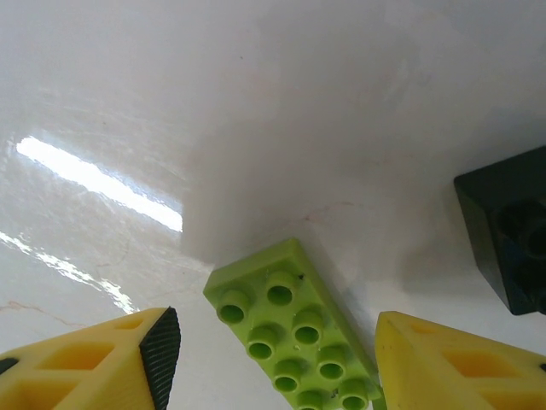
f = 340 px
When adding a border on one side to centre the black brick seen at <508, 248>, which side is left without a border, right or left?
left

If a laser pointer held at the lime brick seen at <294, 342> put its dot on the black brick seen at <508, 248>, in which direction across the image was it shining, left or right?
right

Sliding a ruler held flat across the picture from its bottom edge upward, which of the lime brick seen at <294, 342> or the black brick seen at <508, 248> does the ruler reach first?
the lime brick

